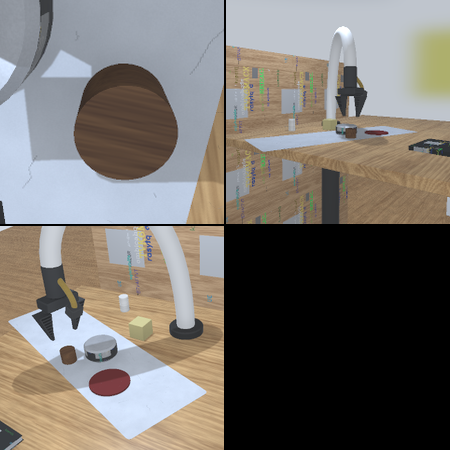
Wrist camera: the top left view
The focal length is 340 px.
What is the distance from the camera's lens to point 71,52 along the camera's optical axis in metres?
0.150

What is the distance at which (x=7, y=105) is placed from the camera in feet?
0.524

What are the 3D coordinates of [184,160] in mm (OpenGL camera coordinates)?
(36, -25, -170)

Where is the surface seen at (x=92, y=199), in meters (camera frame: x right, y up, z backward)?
(-0.010, -0.045, -0.179)

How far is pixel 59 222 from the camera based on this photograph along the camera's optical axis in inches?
7.26

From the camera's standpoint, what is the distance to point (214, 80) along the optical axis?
15.5cm

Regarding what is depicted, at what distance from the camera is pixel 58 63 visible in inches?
5.98

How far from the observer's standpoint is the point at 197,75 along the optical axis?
0.154 metres

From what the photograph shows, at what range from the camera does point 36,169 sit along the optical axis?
0.566 ft

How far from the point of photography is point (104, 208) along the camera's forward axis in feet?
0.594

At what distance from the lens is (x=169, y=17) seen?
0.144 m
